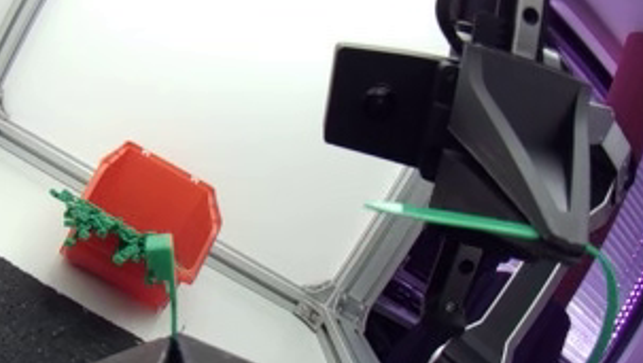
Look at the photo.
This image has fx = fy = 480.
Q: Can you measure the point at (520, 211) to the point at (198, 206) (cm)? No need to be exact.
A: I'd say 57 cm.
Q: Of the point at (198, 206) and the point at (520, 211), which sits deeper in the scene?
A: The point at (198, 206) is the farther one.
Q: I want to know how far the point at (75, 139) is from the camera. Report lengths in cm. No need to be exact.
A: Estimated at 72 cm.
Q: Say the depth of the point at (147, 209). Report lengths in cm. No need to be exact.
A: Looks like 64 cm.
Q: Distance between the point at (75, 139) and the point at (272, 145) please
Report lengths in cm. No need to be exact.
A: Approximately 33 cm.
